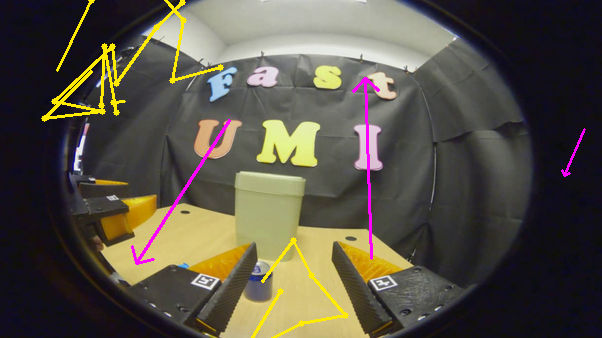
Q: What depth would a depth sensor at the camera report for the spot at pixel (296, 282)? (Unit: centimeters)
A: 30.1
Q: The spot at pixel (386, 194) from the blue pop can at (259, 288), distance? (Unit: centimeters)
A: 83.5
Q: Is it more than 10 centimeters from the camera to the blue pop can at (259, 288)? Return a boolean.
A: True
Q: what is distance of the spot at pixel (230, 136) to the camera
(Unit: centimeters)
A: 89.0
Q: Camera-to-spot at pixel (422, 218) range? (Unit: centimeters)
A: 72.9
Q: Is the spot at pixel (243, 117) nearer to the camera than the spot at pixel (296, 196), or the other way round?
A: spot at pixel (296, 196)
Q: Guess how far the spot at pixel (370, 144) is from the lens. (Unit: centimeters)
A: 82.3
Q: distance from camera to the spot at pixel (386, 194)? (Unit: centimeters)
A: 79.9
